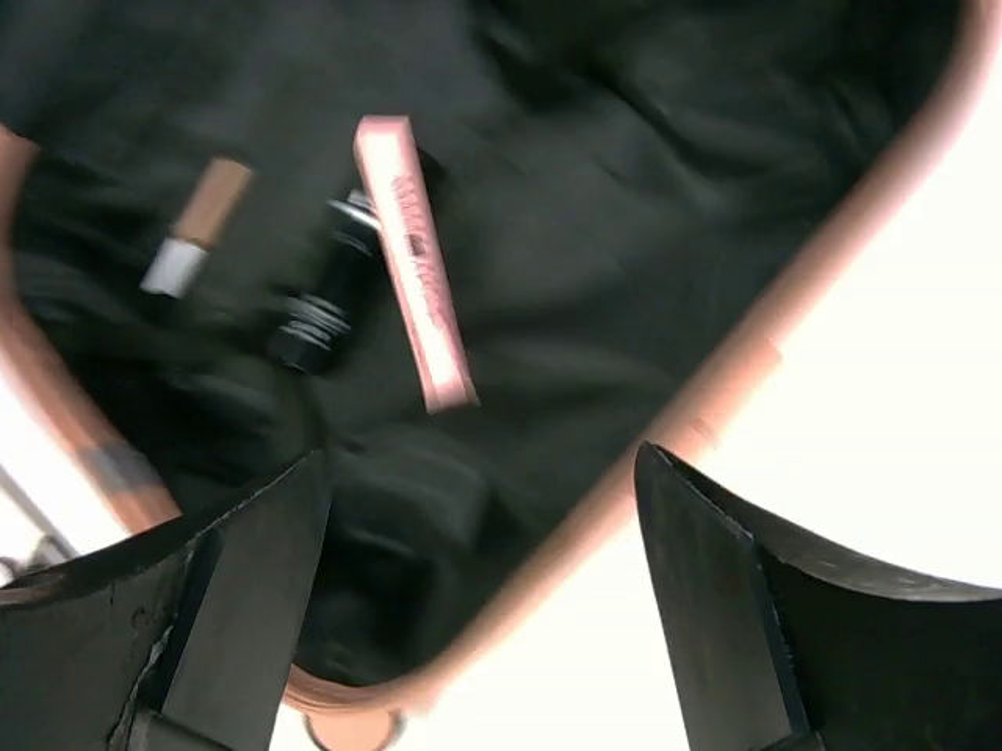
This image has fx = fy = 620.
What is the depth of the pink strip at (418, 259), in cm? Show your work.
Physical size ≈ 2.3 cm
Opposite edges: (388, 267), (440, 254)
Size in the image = √((440 - 388)² + (267 - 254)²) = 54 px
Depth = focal length × physical size / size in the image = 620 × 2.3 / 54 = 26.4 cm
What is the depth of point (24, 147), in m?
0.363
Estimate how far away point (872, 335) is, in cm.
30.1
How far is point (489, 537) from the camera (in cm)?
33.4
